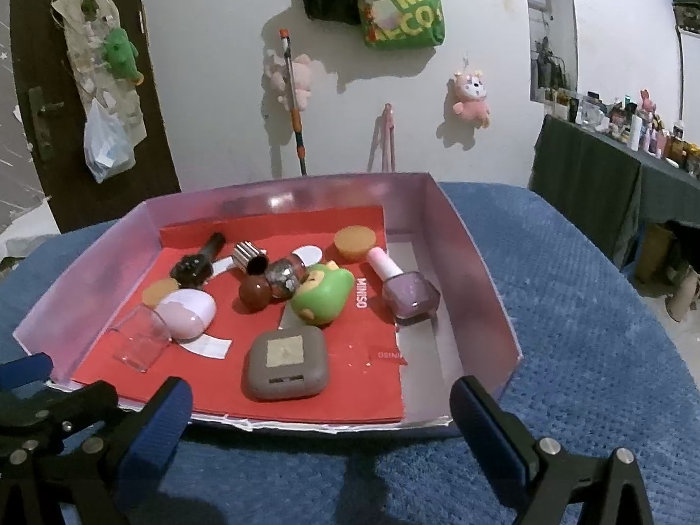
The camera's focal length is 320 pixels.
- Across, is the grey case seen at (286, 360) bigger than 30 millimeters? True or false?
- true
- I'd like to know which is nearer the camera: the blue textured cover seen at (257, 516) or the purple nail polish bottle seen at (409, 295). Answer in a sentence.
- Weighing the blue textured cover seen at (257, 516) against the purple nail polish bottle seen at (409, 295) for camera distance, the nearer is the blue textured cover.
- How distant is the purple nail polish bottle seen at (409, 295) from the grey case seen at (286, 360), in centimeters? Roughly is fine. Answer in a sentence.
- The estimated distance from the purple nail polish bottle seen at (409, 295) to the grey case seen at (286, 360) is 10 centimeters.
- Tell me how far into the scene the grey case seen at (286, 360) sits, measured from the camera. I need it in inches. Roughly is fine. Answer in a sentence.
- Looking through the camera, the grey case seen at (286, 360) is about 7 inches away.
